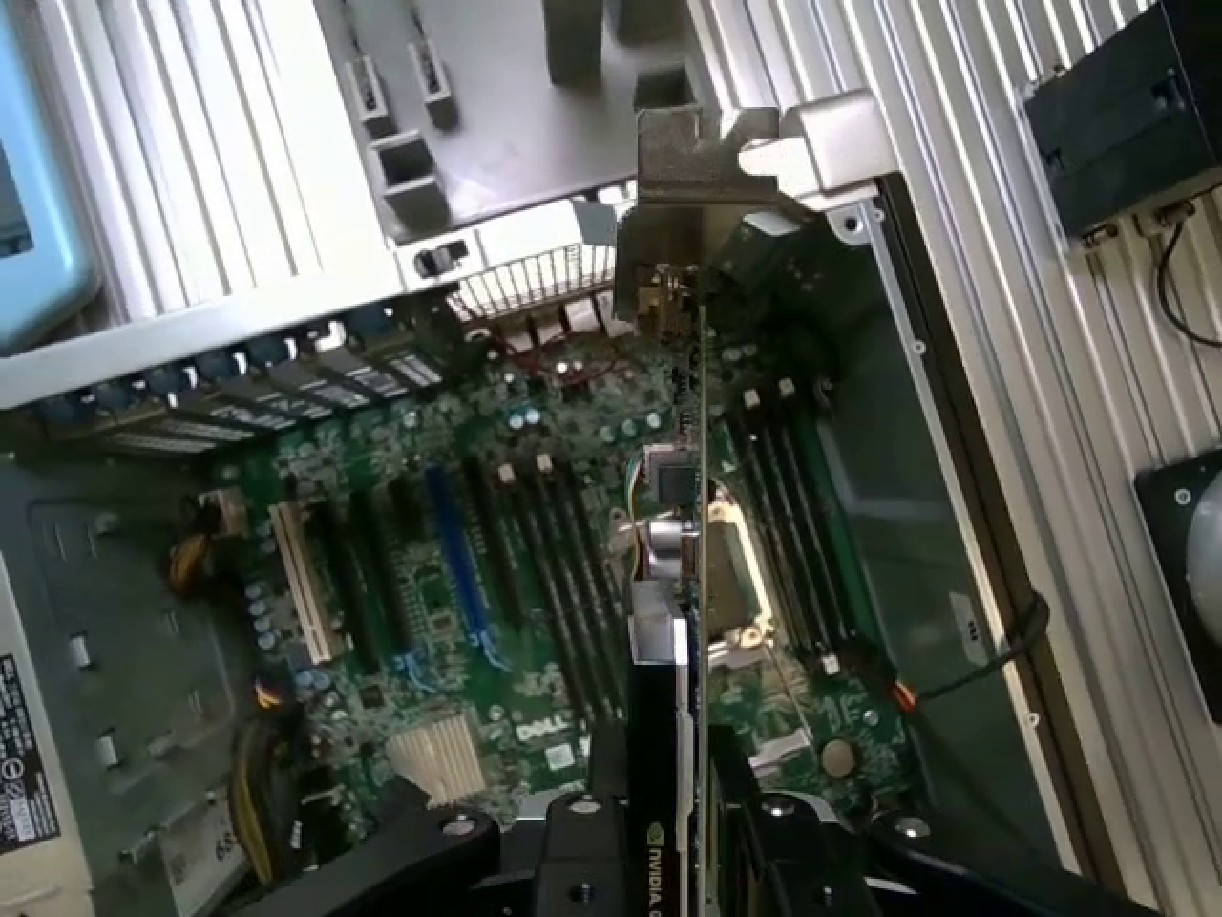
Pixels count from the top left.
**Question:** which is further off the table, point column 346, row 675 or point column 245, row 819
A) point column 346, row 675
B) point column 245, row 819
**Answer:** B

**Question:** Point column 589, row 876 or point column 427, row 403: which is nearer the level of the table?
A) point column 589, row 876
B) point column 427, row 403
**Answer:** B

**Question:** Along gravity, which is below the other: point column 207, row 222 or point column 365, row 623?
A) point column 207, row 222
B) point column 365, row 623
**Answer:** A

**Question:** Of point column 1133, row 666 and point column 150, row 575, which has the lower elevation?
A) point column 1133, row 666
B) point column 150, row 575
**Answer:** A

